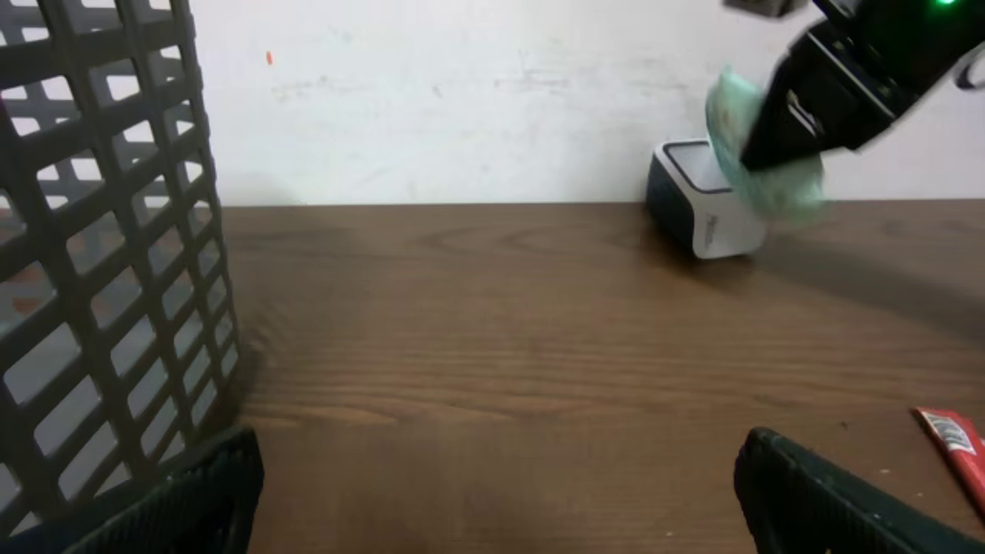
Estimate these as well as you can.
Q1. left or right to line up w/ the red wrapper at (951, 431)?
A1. right

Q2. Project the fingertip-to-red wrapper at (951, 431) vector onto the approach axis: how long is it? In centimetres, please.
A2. 17.0

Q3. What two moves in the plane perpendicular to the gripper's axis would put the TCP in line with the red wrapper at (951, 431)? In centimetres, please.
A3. right by 29.0 / down by 15.5

